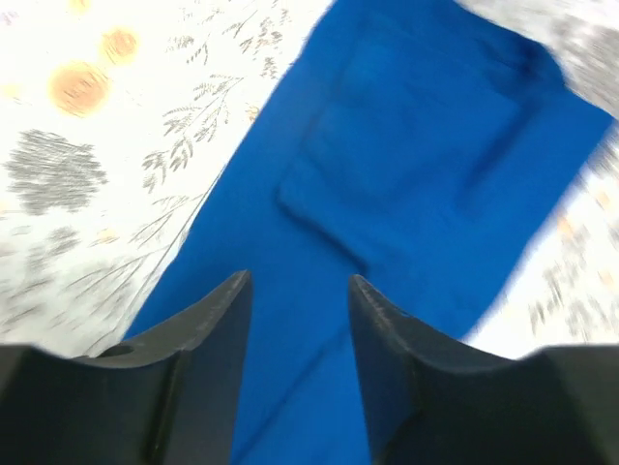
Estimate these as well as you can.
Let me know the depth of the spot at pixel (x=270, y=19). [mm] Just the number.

278

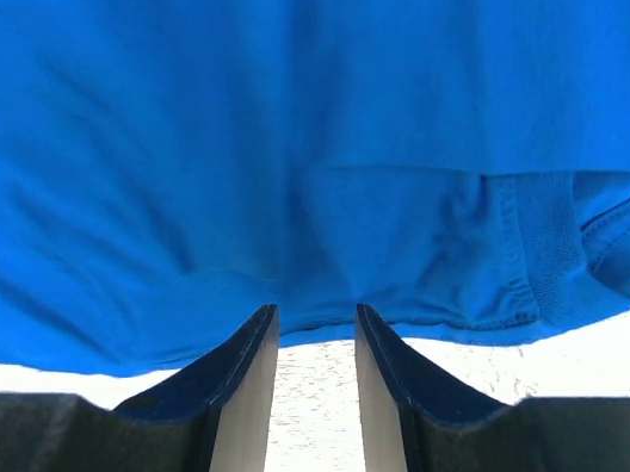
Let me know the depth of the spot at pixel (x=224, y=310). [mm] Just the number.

165

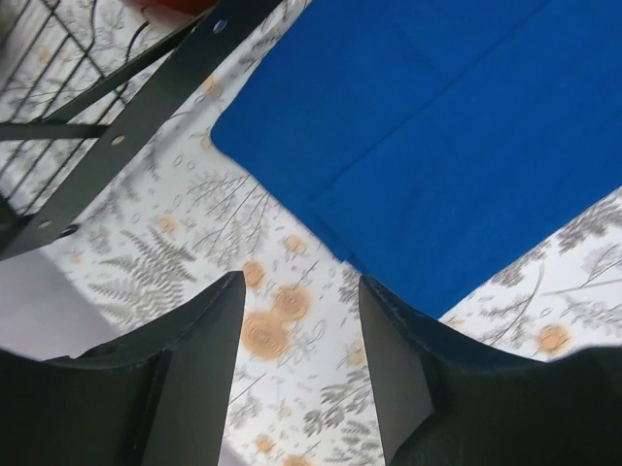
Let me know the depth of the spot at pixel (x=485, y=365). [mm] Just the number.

63

